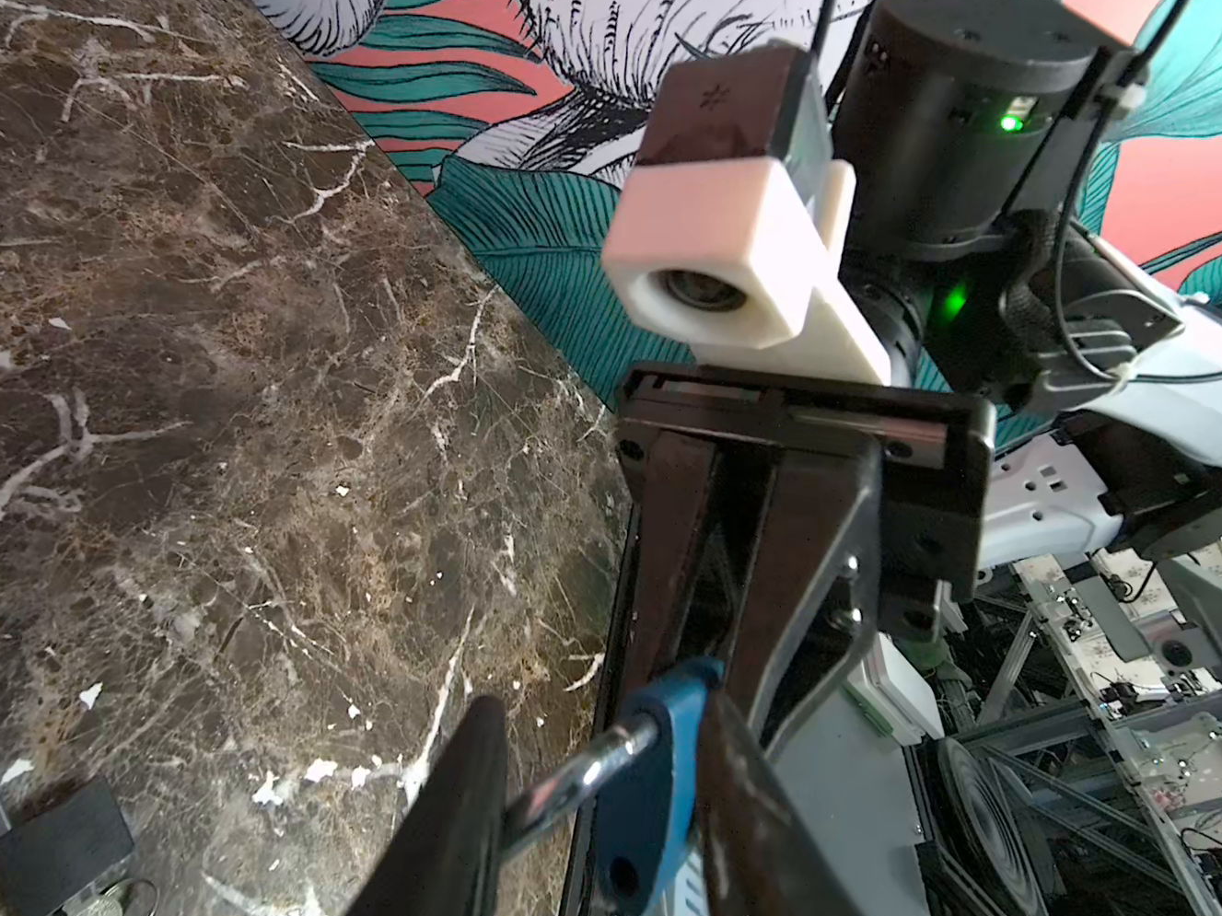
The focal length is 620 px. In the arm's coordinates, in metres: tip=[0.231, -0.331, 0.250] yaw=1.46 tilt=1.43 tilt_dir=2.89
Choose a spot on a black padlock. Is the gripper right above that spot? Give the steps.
Black padlock: at (55, 854)
Spot straight below the gripper: below the image
Error right in the image ~ -0.020 m
Error up in the image ~ 0.029 m
Image right, in the arm's axes = (cos(yaw), sin(yaw)) = (cos(1.46), sin(1.46)) = (0.111, 0.994)
Image up, in the arm's axes = (-sin(yaw), cos(yaw)) = (-0.994, 0.111)
Move = error right * image right + error up * image up = -0.020 * (0.111, 0.994) + 0.029 * (-0.994, 0.111) = (-0.031, -0.017) m
Target = tip + move = (0.231, -0.331) + (-0.031, -0.017) = (0.200, -0.348) m
Distance to move = sqrt((-0.031)**2 + (-0.017)**2) = 0.035 m
Lined up (within 0.02 m)? 0.035 >= 0.02, so no
